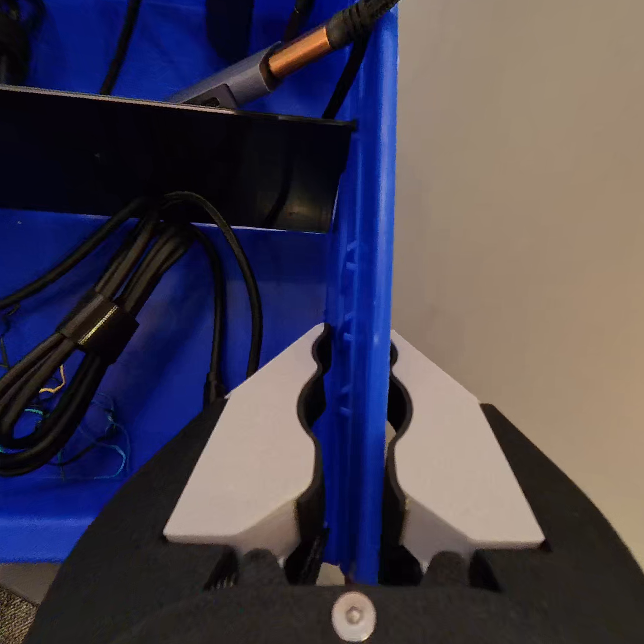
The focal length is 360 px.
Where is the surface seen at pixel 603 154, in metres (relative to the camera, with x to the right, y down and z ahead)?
(0.171, -0.098, 0.220)

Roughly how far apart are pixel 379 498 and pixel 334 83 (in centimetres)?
21.5

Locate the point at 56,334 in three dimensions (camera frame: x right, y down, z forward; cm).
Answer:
(-9.9, 0.7, 14.9)

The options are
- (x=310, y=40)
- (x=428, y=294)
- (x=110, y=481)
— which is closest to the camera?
(x=310, y=40)

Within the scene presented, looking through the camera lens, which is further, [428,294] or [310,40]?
[428,294]

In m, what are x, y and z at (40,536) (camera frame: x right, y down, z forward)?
(-0.096, 0.075, 0.126)

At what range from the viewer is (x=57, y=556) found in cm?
12.3

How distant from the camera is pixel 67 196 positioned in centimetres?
18.2

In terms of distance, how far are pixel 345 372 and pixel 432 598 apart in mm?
77

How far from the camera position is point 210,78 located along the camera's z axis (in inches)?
6.20

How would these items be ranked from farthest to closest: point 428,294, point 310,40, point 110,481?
point 428,294 > point 110,481 > point 310,40

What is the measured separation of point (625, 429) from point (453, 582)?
192 millimetres

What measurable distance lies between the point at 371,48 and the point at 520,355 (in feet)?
0.50

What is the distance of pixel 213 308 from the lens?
0.19 meters

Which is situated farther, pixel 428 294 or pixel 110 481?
pixel 428 294

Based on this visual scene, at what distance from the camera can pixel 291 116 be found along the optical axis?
5.16 inches

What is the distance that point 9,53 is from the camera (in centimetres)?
19.4

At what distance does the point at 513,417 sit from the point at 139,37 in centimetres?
28.5

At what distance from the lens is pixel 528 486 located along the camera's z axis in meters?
0.07

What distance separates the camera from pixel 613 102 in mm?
229

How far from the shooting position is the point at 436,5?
24.6 centimetres

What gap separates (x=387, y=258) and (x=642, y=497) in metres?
0.20
